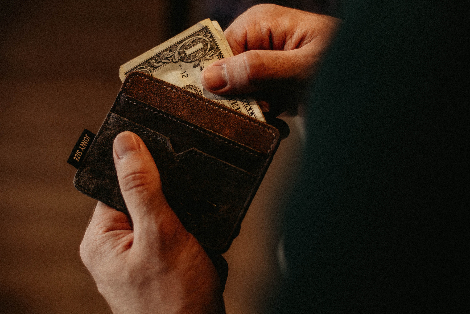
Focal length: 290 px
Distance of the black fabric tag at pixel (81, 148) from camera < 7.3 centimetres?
No.
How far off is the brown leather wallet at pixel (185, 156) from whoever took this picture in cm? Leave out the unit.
15.1
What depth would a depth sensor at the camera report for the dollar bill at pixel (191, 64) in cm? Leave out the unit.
17.5
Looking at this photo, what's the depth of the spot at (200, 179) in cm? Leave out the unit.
15.1
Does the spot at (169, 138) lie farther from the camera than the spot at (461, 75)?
No.
